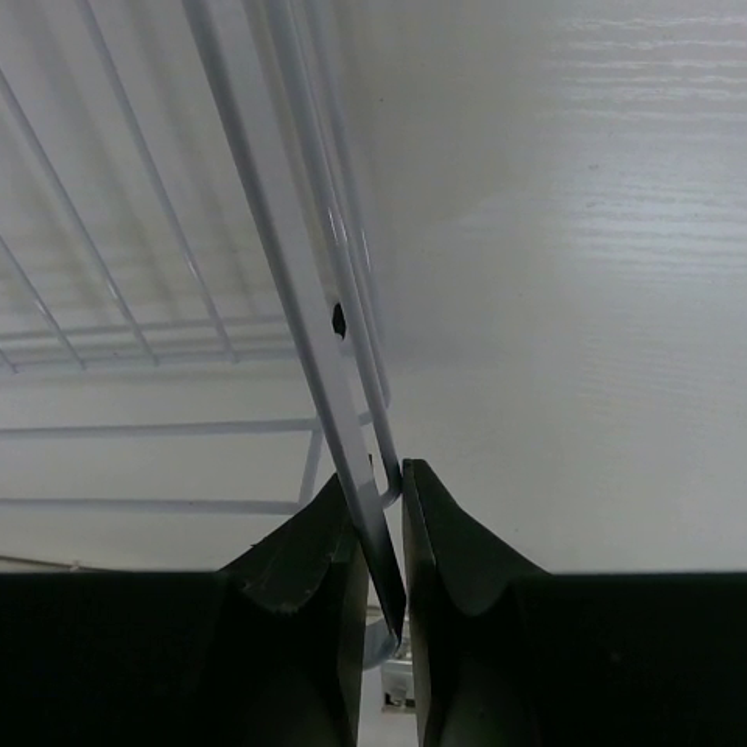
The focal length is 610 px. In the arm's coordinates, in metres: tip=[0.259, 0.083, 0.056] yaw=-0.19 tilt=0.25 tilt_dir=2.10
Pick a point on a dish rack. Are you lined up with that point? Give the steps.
Dish rack: pixel (19, 335)
Going straight down, the gripper lands at: (418, 311)
Error right in the picture ≈ -0.158 m
Error up in the picture ≈ -0.025 m
Picture right, in the arm's axes = (cos(yaw), sin(yaw)) = (cos(-0.19), sin(-0.19)) = (0.982, -0.189)
Picture up, in the arm's axes = (-sin(yaw), cos(yaw)) = (0.189, 0.982)
Move = error right * picture right + error up * picture up = -0.158 * (0.982, -0.189) + (-0.025) * (0.189, 0.982) = (-0.160, 0.005) m
New position = tip + move = (0.259, 0.083) + (-0.160, 0.005) = (0.099, 0.088) m
Length of the move = sqrt((-0.160)^2 + 0.005^2) = 0.160 m
Lined up (within 0.02 m)? 0.160 >= 0.02, so no
